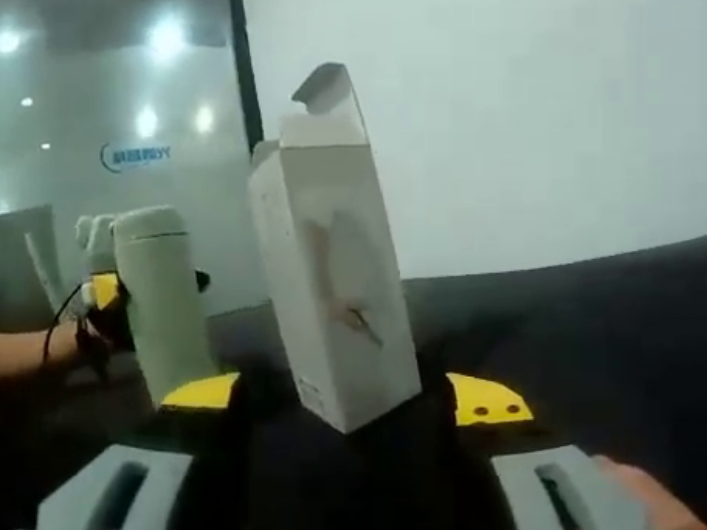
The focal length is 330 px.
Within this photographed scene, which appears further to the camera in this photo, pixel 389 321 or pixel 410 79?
pixel 410 79

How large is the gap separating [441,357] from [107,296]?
0.27m

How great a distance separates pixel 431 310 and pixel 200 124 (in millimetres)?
996

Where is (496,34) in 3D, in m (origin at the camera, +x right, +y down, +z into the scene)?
(0.259, -0.398, 0.430)

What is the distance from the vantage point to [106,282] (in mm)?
184

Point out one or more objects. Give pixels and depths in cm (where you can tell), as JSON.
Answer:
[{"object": "glass wall", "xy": [87, 135]}, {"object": "cup", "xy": [162, 306], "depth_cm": 19.7}, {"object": "dark table", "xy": [661, 306]}]

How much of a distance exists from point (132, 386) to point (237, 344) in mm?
181

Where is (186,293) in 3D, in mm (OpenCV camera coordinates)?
(-119, 23, 213)

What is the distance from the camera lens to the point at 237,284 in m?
1.05

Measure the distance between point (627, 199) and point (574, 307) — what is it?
24.7cm

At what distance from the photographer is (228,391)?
0.10m

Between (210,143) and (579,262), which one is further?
(210,143)

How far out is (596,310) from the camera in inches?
9.71

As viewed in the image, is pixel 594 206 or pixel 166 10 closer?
pixel 594 206

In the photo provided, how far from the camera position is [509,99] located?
1.507 ft

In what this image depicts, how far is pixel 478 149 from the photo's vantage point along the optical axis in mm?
528

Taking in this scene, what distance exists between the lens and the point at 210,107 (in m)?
0.99

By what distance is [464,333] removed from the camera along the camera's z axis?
12.42 inches
